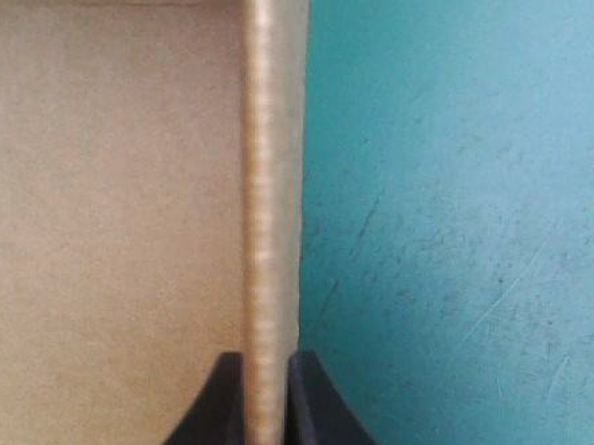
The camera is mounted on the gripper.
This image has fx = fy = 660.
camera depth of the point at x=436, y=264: 0.37 m
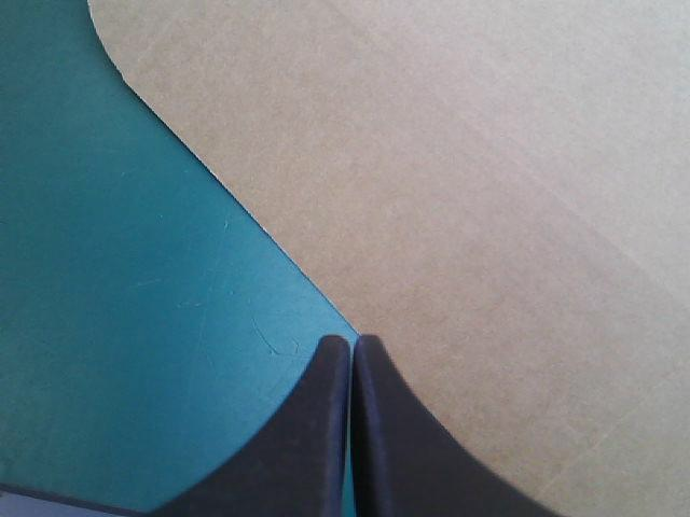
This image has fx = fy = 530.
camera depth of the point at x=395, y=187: 0.26 m
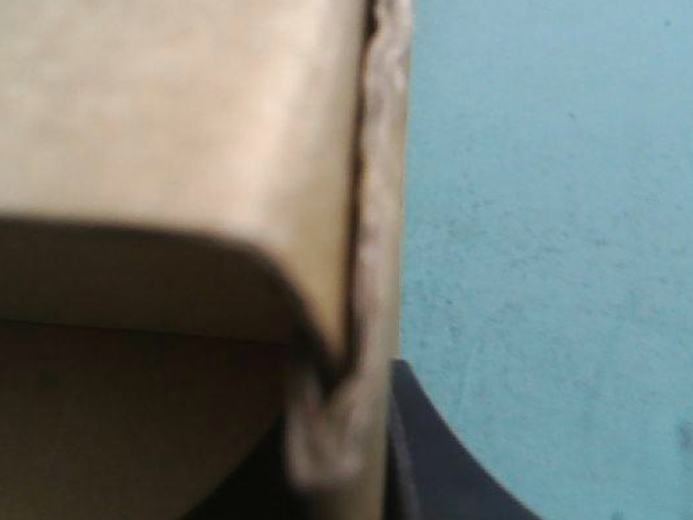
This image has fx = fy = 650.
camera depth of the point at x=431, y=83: 0.31 m
